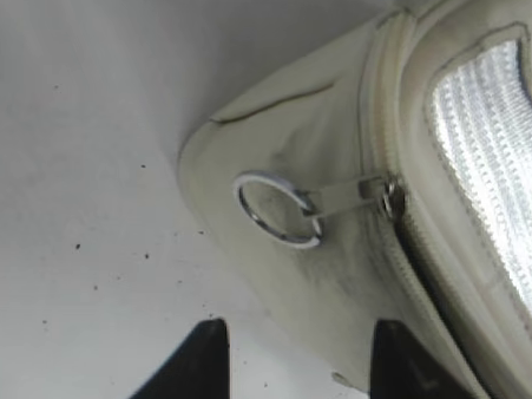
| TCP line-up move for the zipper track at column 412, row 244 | 2.8 centimetres to the right, 1.5 centimetres up |
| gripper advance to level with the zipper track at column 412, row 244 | 3.2 centimetres |
